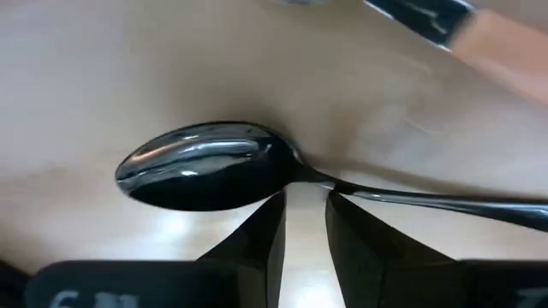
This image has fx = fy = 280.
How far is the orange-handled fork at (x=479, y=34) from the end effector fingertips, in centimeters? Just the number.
7.6
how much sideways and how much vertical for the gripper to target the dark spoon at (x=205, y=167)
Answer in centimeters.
left 3.4, up 2.0
